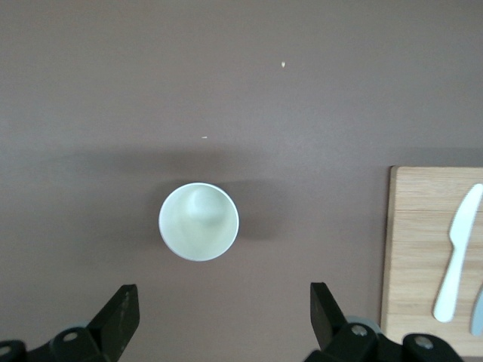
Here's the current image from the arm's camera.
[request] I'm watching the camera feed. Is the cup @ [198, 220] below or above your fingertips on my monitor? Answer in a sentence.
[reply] In the picture, the cup @ [198, 220] is above the fingertips.
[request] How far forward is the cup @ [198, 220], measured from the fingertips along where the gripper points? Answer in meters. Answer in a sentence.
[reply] Looking down the gripper's axis, the fingertips are behind the cup @ [198, 220] by 0.185 m.
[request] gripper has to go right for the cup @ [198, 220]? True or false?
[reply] False.
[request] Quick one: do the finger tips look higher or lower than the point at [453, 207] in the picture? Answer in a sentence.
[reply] The finger tips are lower in the picture.
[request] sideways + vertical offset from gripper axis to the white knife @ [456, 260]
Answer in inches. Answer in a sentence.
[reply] The sideways and vertical offset from the gripper's axis to the white knife @ [456, 260] is 10.5 in to the right and 2.1 in down.
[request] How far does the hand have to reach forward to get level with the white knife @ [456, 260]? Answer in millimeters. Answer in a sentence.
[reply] Ignoring sideways offset, the white knife @ [456, 260] is ahead of the fingertips along the tool axis by 172 mm.
